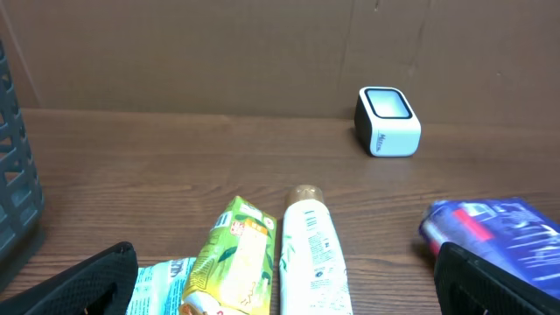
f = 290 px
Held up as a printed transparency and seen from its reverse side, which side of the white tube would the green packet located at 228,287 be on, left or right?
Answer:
Right
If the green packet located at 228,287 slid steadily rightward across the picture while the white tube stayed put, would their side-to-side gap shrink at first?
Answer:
Yes
